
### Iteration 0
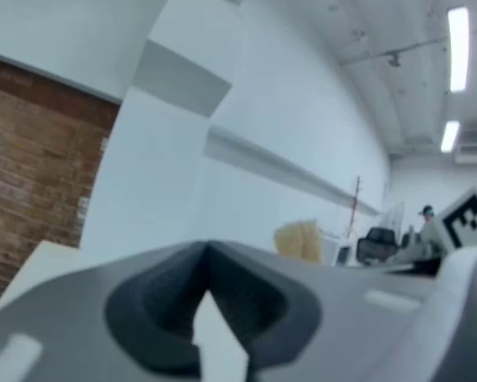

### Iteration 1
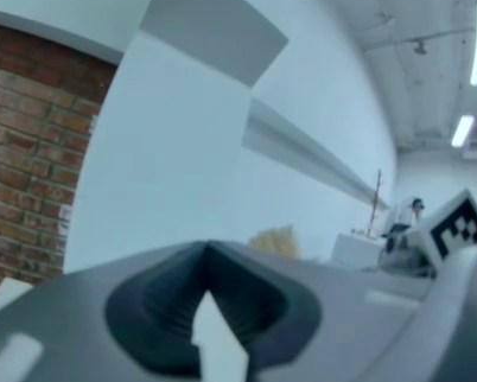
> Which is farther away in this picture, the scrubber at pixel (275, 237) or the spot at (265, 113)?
the spot at (265, 113)
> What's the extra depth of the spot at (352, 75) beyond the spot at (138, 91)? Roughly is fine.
104 cm
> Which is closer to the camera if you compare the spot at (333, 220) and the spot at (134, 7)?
the spot at (134, 7)
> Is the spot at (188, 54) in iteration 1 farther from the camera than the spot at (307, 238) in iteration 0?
yes
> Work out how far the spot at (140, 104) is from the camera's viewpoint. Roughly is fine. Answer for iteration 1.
35 cm
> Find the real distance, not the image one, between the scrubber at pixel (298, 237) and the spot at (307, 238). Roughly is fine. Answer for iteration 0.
1 cm
